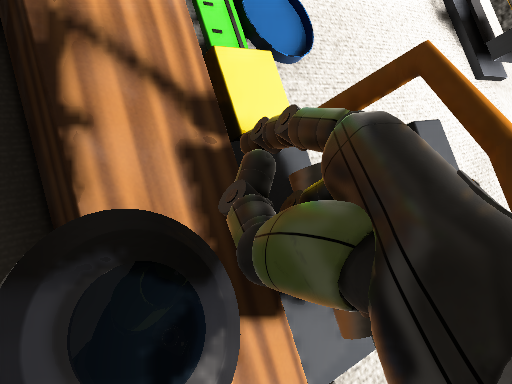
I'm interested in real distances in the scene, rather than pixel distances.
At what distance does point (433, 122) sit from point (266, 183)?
17.7 centimetres

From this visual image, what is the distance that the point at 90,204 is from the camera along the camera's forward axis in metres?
0.227

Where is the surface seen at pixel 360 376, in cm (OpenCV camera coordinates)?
(10.2, 18.0, 39.2)

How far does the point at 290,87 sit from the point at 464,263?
16.04 inches

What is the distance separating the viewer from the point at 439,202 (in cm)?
8.9

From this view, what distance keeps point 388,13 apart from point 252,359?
0.618 m

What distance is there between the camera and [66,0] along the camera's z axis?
256mm

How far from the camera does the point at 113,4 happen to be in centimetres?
27.7

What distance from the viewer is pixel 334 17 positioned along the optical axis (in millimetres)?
563

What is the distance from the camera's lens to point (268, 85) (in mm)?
400

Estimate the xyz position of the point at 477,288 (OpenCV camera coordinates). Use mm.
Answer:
(39, 17, 71)

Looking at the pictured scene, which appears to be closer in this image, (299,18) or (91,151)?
(91,151)

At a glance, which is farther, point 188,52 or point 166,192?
point 188,52

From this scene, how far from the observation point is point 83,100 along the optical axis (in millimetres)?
243

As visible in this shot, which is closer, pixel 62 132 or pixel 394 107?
pixel 62 132

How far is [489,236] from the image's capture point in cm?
7.7

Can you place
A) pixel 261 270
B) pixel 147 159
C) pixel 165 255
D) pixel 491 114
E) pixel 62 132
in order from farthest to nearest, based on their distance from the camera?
pixel 147 159
pixel 62 132
pixel 491 114
pixel 165 255
pixel 261 270

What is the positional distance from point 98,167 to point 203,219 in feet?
0.241

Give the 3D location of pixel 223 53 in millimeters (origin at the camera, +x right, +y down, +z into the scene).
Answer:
(-30, -129, 376)

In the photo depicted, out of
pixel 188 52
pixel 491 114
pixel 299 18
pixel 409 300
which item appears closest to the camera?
pixel 409 300

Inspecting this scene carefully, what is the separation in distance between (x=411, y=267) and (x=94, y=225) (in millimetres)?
123

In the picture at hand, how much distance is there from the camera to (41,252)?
0.477 feet
